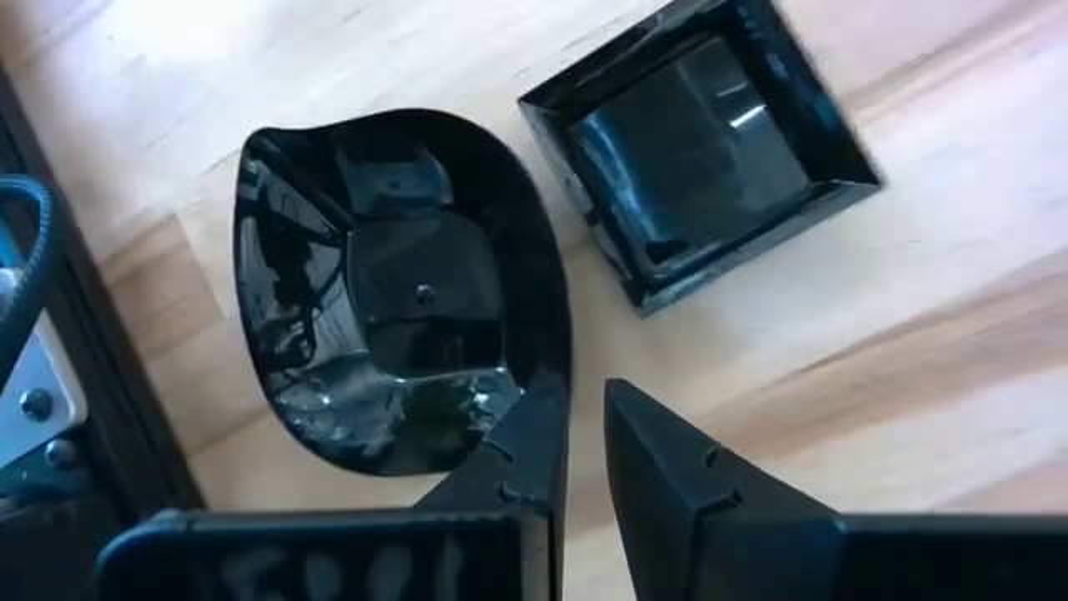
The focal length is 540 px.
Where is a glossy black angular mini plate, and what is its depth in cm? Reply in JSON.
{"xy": [703, 151], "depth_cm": 13.7}
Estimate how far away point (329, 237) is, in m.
0.147
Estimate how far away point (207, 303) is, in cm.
17.0
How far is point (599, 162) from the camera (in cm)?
14.3
